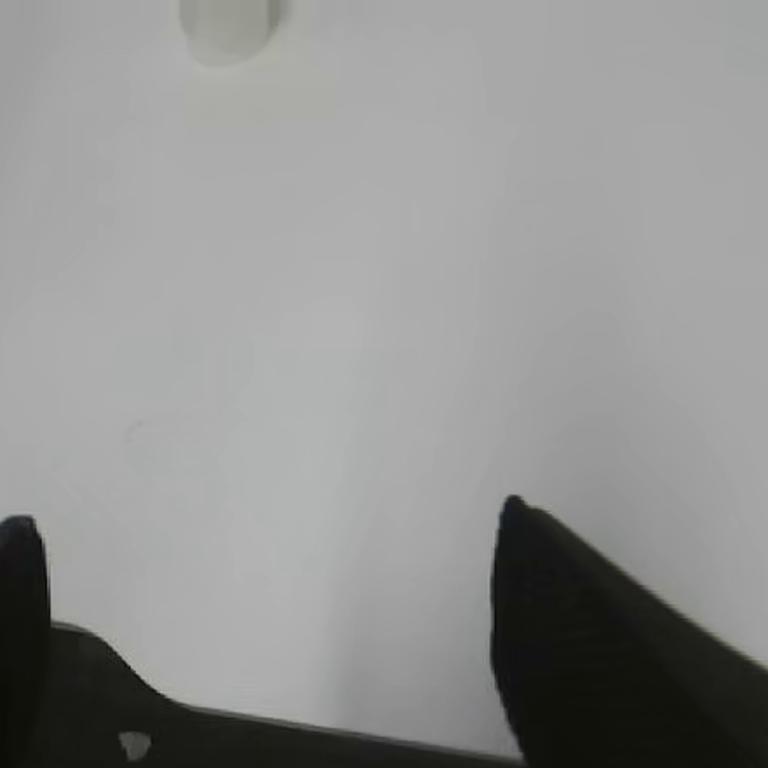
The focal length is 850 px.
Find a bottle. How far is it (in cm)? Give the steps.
Position in the image: (229, 30)
Opposite edges: (185, 33), (270, 33)
Apparent size = 270 − 185 = 85 px
Actual size ≈ 5.3 cm
Depth = focal length × actual size / apparent size = 850 × 5.3 / 85 = 53.0 cm
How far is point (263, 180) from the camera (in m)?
0.49
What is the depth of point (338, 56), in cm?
52.8
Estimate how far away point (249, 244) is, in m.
0.47
